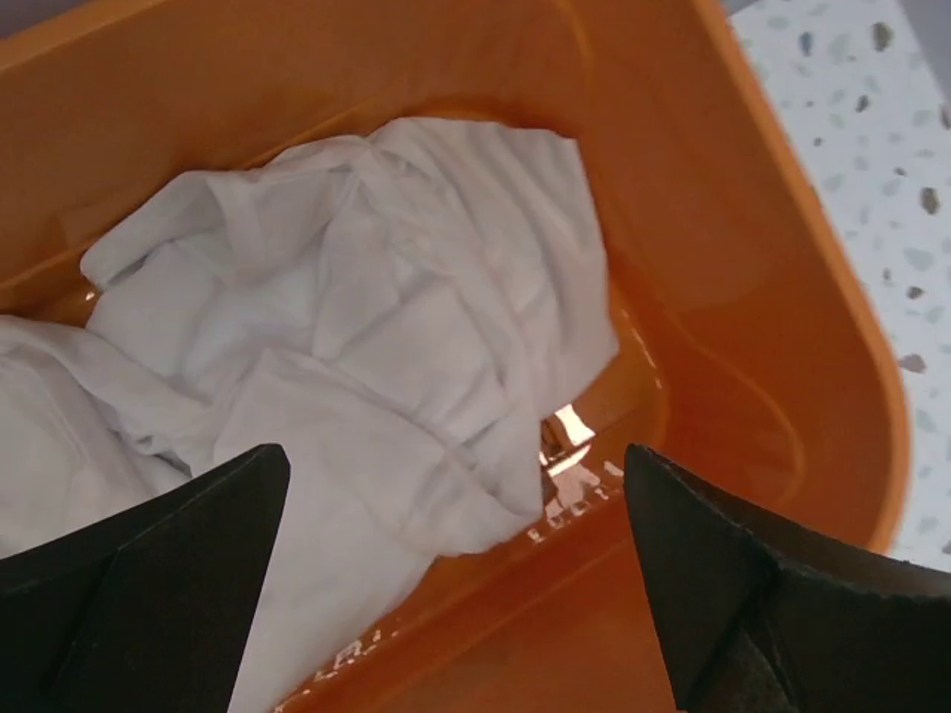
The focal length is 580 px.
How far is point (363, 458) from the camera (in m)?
0.280
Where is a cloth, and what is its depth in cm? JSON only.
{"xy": [378, 305], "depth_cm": 28.5}
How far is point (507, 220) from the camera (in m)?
0.305
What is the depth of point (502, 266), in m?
0.306
